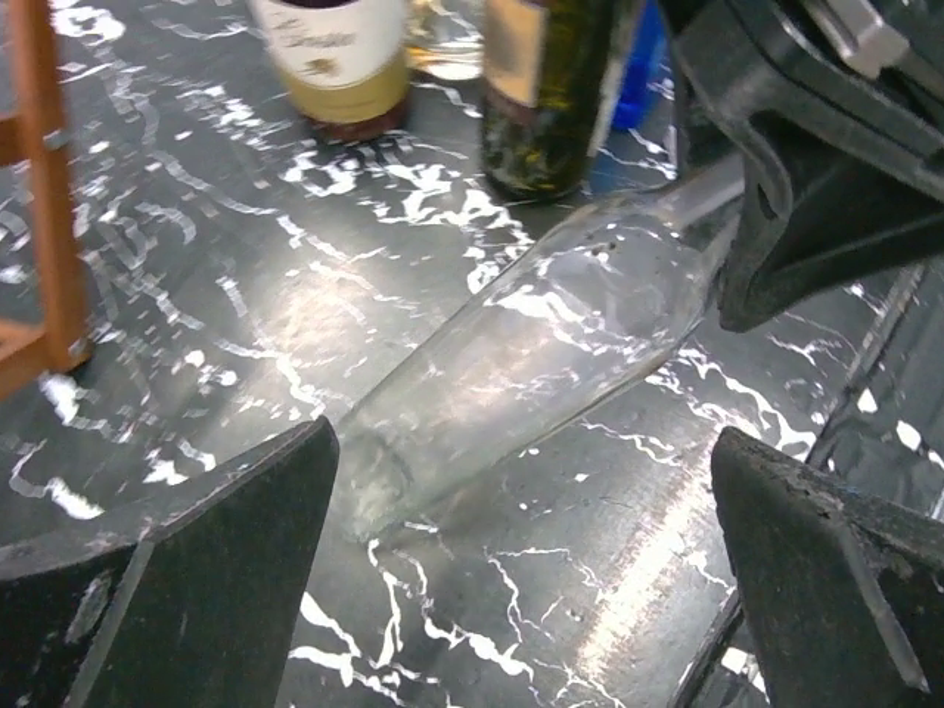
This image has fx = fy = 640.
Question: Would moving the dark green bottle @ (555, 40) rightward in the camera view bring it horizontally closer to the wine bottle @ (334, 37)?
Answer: no

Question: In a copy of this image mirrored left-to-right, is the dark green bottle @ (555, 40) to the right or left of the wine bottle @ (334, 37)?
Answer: left

